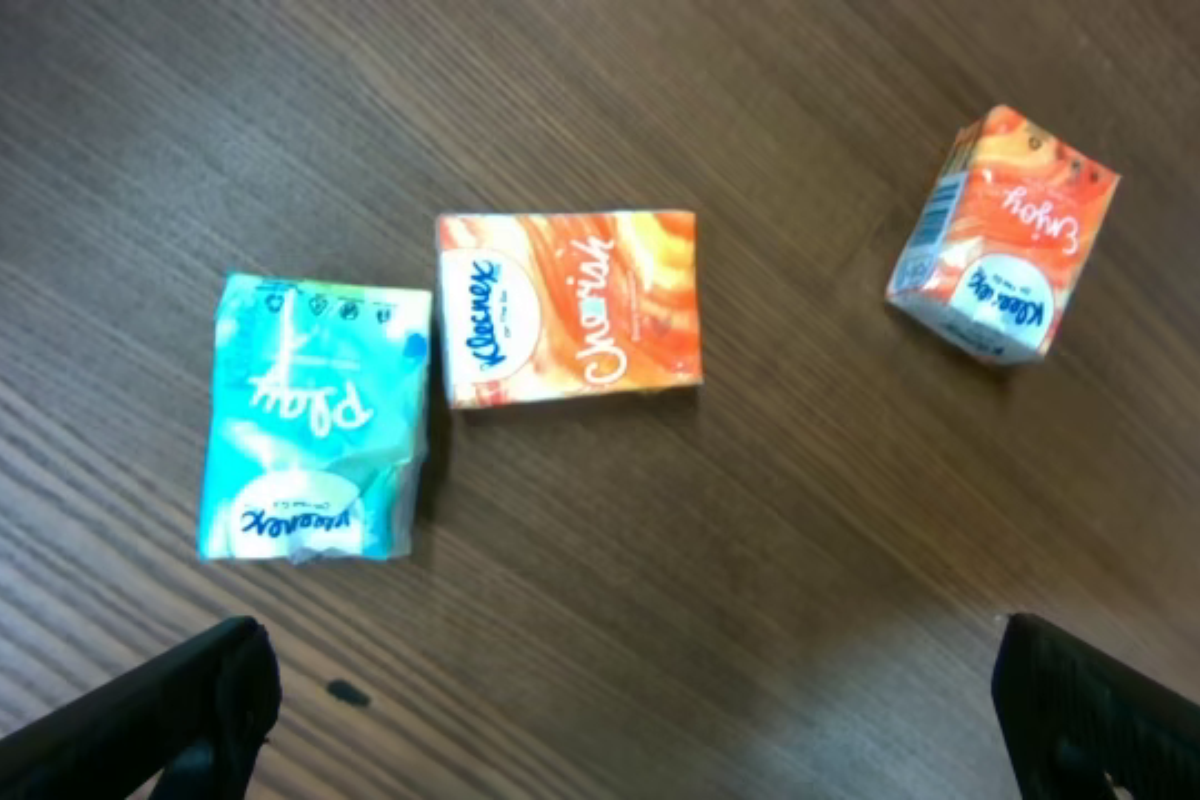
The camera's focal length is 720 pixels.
(1) left or right: which way does the teal pack go to reach the small orange carton seen at (1014, 212)?
Solution: right
(2) At a 8cm opening, is the small orange carton seen at (1014, 212) too wide for the gripper fingers? True or false?
Solution: false
(3) The direction from the teal pack to the small orange carton seen at (1014, 212) in the image: down or up?
Solution: up
